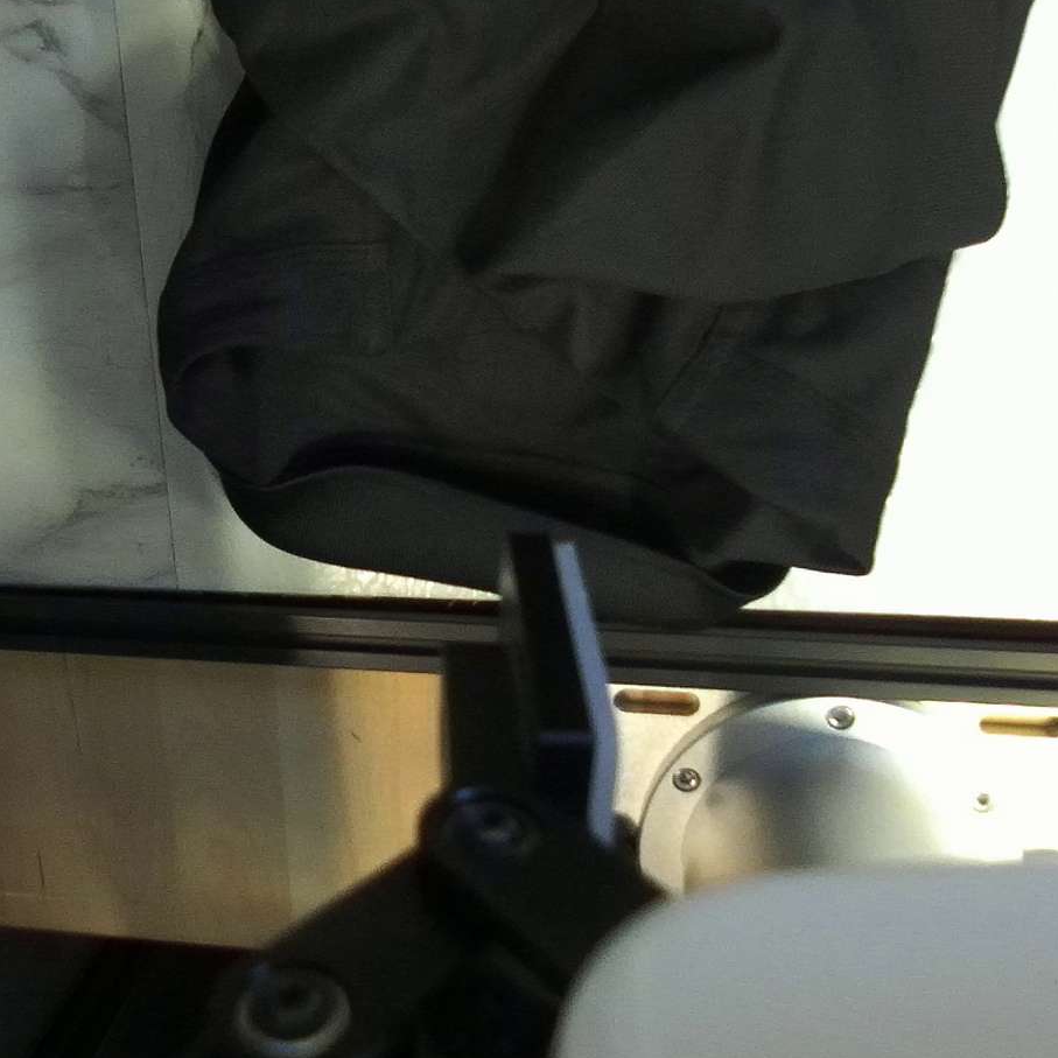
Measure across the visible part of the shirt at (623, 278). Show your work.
Real span ≈ 21.5 cm
Edge pixels: (169, 278), (945, 278)
Span in the image = 945 - 169 = 776 px
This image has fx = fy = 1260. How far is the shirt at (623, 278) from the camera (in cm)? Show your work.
Depth = focal length * real span / span in the image = 1260 * 21.5 / 776 = 34.9 cm
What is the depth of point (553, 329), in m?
0.363
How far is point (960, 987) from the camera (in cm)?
7.0
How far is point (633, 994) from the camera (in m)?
0.072
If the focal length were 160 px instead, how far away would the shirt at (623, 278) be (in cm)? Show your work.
Depth = focal length * real span / span in the image = 160 * 21.5 / 776 = 4.4 cm
